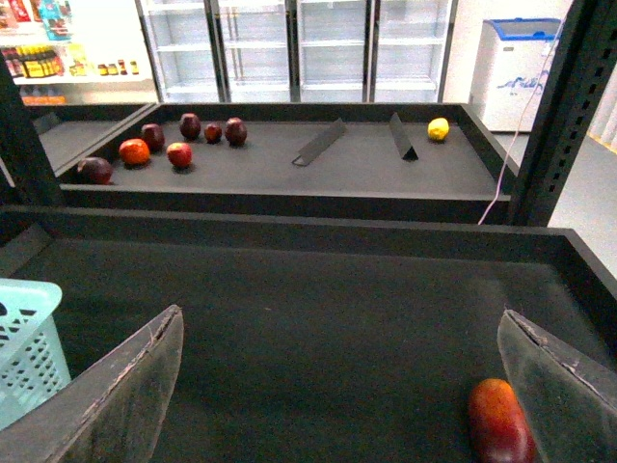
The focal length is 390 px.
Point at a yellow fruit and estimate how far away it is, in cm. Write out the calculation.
Pixel: (439, 128)
Opposite edges: (438, 118), (438, 142)
Size in pixels = 142 - 118 = 24 px
True size ≈ 8.0 cm
Depth = focal length × true size / size in pixels = 390 × 8.0 / 24 = 130.0 cm
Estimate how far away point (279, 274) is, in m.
0.760
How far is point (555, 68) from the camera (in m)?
0.628
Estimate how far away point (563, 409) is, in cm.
7.8
